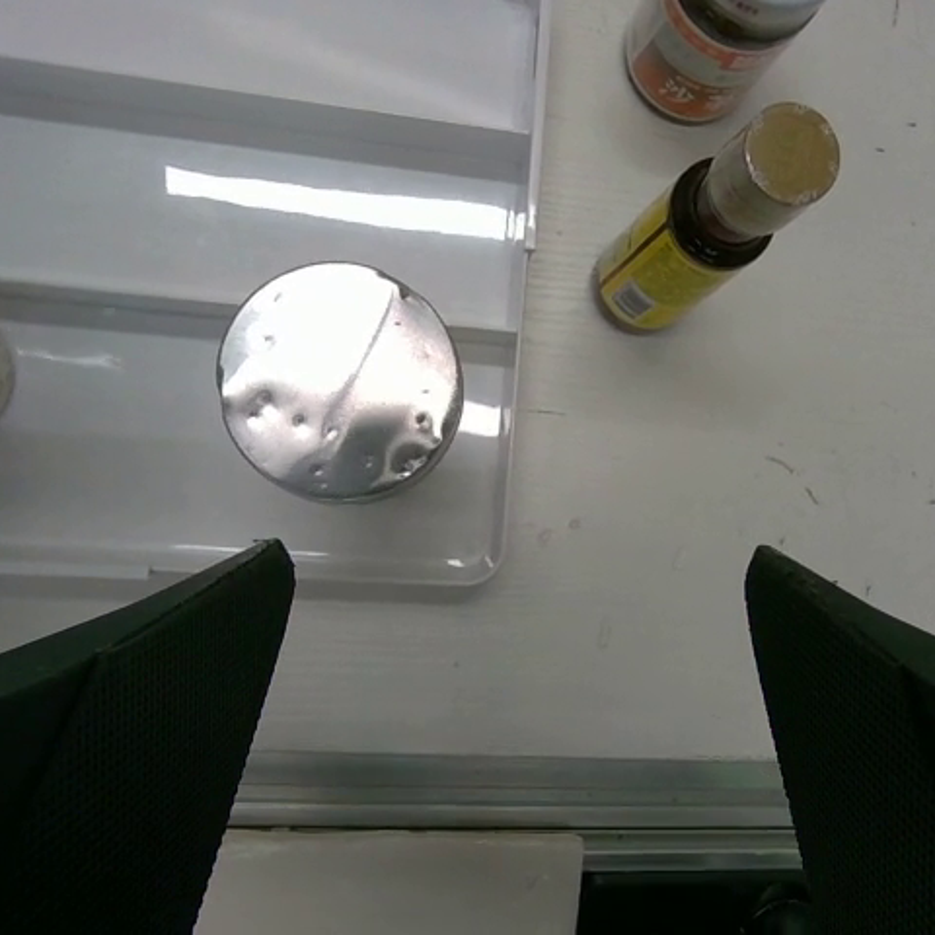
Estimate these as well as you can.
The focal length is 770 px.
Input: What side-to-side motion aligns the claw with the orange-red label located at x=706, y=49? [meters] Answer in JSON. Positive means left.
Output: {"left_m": -0.065}
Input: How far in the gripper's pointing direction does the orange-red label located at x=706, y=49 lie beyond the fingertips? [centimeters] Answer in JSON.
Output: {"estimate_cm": 23.3}
